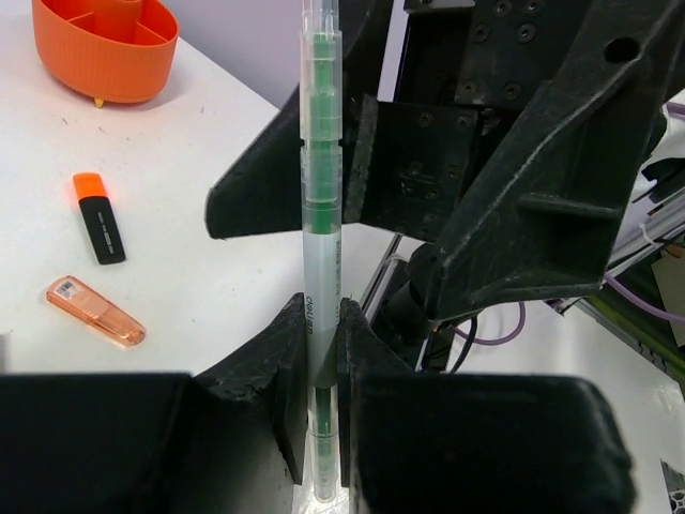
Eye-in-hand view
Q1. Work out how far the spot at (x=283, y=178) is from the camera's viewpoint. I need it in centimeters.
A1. 12.8

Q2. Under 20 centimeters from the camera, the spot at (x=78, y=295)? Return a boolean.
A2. false

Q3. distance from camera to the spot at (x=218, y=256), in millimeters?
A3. 462

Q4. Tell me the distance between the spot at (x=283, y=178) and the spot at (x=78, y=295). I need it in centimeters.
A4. 31.2

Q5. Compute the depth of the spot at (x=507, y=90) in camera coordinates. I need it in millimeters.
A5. 140

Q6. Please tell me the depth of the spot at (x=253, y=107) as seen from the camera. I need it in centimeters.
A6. 66.1

